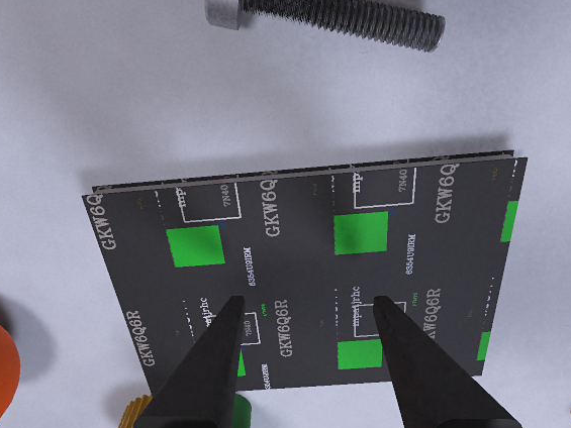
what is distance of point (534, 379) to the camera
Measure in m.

0.224

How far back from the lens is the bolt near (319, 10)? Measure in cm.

12.3

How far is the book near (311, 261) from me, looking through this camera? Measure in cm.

17.2

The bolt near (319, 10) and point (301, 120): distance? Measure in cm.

4.2

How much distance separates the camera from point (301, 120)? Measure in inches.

6.1

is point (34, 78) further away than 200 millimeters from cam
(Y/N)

N

